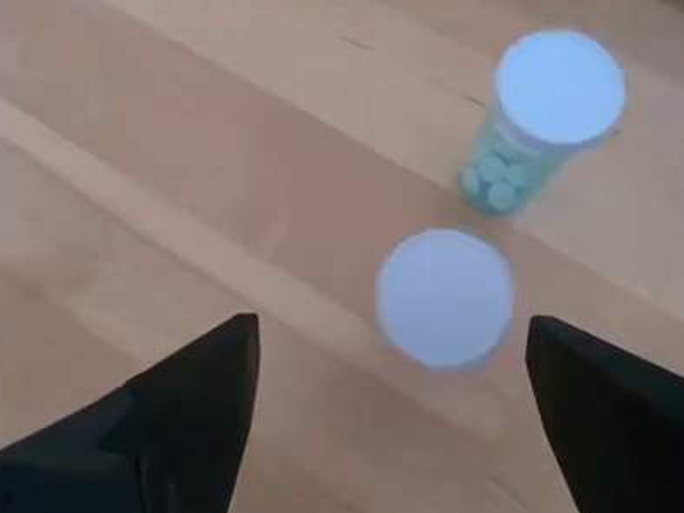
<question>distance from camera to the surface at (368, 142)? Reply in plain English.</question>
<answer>It's about 18.0 cm away.</answer>
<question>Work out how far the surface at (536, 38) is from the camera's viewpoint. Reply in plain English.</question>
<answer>Somewhere near 11.6 cm.</answer>
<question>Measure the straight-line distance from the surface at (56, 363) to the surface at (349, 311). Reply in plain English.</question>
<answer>I'd say 9.1 cm.</answer>
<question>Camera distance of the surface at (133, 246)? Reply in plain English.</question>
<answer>I'd estimate 17.7 cm.</answer>
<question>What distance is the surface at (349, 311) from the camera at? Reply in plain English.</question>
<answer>17.0 cm, roughly.</answer>
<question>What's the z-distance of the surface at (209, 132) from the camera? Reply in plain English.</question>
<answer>I'd say 18.3 cm.</answer>
